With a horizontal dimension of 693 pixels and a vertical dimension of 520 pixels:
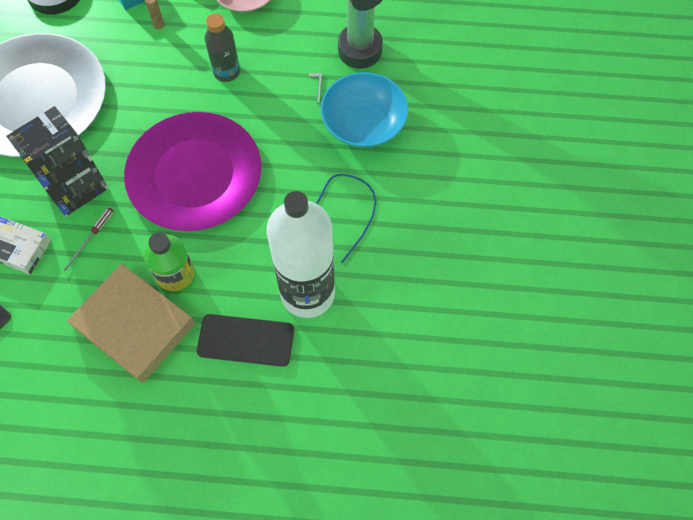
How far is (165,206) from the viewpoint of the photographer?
1.310m

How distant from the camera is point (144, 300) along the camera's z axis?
3.990 feet

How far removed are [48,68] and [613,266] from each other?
3.470 ft

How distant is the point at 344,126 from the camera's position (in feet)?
4.521

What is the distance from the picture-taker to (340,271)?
1.272 m

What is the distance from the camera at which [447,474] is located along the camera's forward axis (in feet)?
3.752

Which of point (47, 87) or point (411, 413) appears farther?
point (47, 87)

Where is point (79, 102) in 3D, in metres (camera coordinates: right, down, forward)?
(-0.476, -0.280, 1.395)

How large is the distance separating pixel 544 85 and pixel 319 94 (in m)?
0.409

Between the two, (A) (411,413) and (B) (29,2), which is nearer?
(A) (411,413)

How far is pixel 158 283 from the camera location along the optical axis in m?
1.239

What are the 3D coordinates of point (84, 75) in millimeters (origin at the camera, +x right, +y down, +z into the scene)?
(-474, -334, 1415)

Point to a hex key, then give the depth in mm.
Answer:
[319,85], 1411 mm

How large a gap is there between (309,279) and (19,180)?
1.930 ft

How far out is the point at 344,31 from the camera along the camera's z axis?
1424mm

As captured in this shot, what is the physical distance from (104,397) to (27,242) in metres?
0.289

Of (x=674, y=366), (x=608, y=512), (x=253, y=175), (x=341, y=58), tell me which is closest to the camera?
(x=608, y=512)

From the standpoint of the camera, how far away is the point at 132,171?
1332mm
